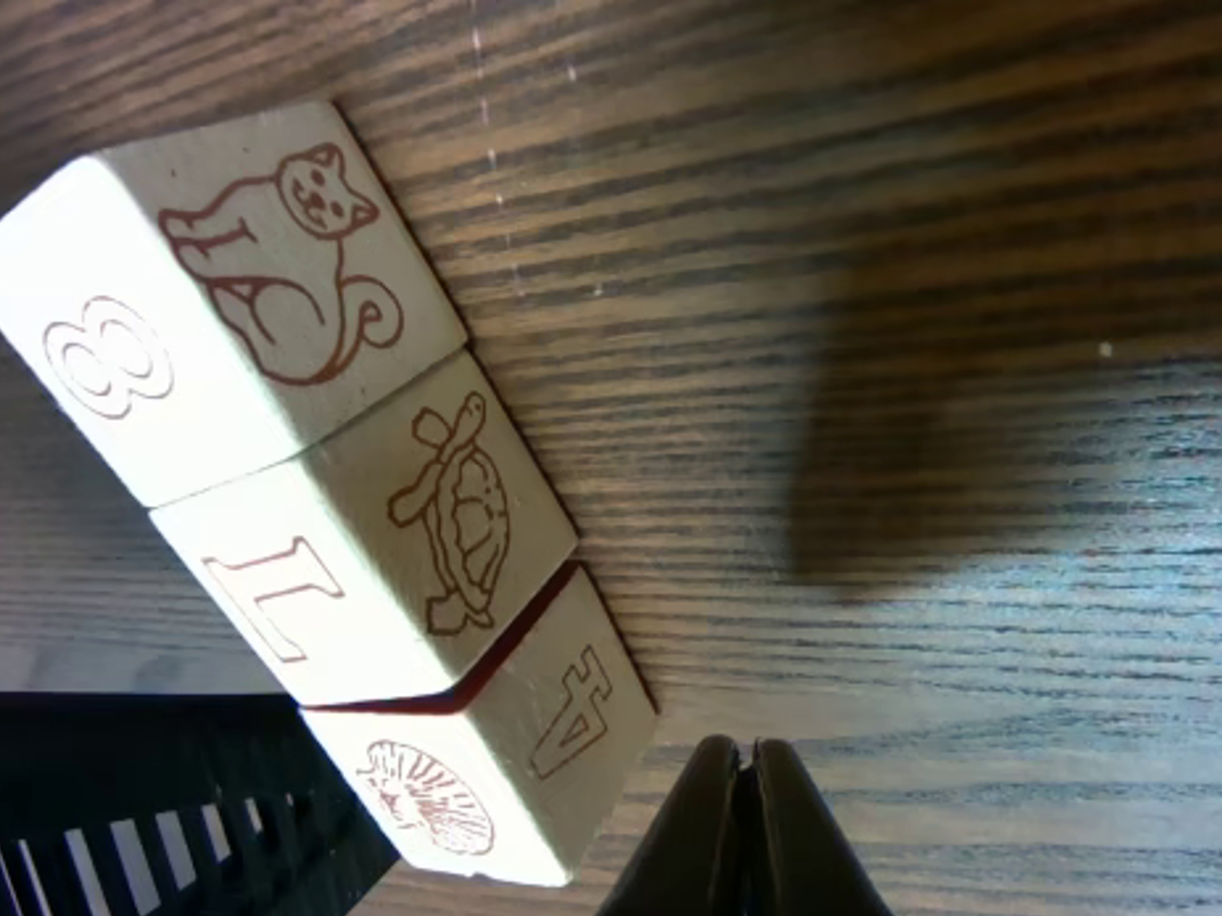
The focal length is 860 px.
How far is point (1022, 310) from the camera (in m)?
0.08
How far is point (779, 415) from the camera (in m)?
0.10
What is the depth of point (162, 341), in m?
0.08
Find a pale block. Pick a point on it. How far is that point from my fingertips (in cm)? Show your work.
Where the fingertips would meet: at (740, 785), depth ~ 9.5 cm
Pale block: at (207, 289), depth ~ 7.8 cm
Ahead = object depth - fingertip depth = 7.8 - 9.5 = -1.7 cm
Right of the fingertips ~ -4.9 cm
Down from the fingertips ~ -5.2 cm
Total distance = sqrt(ahead**2 + right**2 + down**2) = sqrt((-1.7)**2 + (-4.9)**2 + (-5.2)**2) = 7.3 cm
